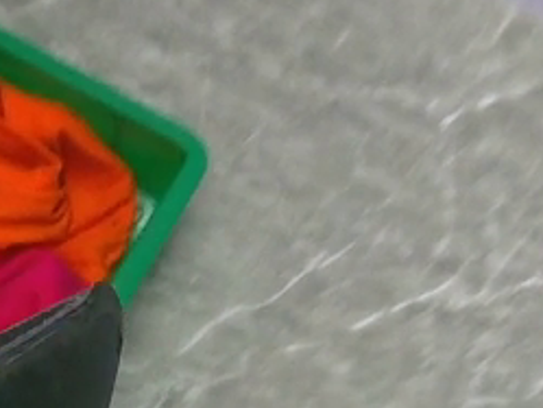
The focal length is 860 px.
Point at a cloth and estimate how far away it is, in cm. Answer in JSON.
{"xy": [38, 175], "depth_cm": 41.8}
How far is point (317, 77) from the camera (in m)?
0.580
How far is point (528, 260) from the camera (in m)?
0.585
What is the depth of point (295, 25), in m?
0.594
